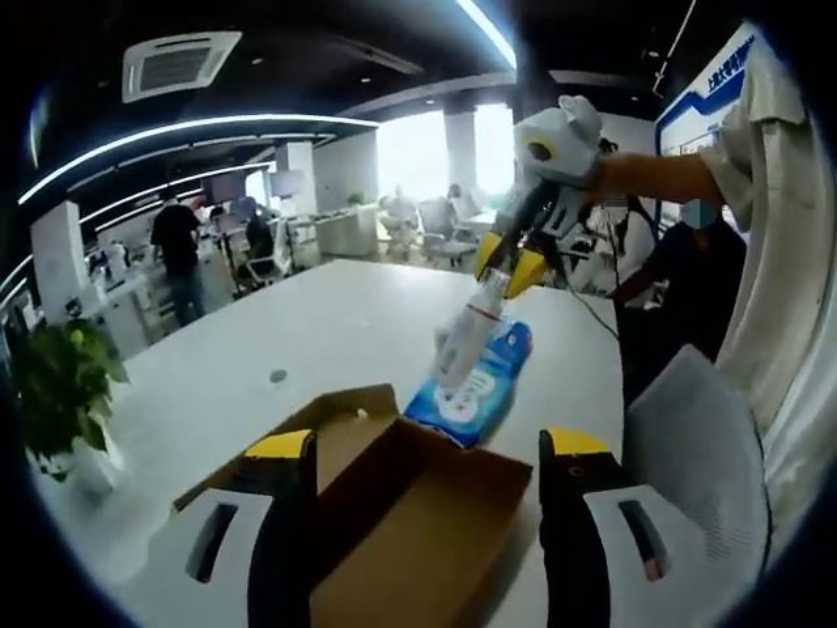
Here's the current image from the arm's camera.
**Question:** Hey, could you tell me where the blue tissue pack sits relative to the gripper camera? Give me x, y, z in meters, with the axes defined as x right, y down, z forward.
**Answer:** (0.048, 0.141, 0.354)

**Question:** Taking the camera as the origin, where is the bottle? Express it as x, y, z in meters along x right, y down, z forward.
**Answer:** (0.044, 0.008, 0.245)

